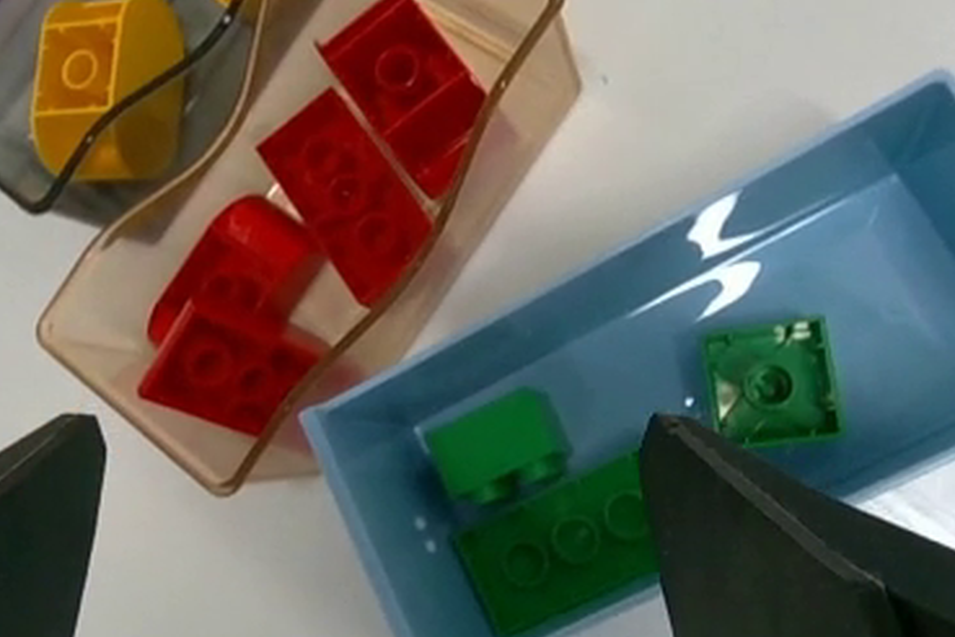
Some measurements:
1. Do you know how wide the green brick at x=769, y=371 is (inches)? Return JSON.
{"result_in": 1.2}
